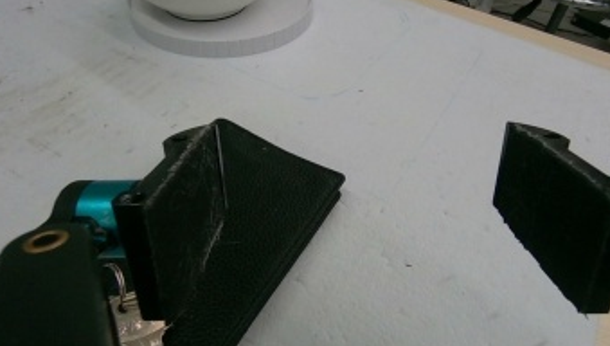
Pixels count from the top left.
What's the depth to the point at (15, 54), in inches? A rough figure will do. 13 inches
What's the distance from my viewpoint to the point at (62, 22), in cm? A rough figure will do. 35 centimetres
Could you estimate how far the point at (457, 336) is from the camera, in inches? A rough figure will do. 7 inches
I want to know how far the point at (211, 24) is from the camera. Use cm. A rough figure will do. 33 centimetres
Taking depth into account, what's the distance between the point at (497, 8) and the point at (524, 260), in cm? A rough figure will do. 193 centimetres
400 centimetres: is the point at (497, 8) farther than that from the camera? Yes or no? no
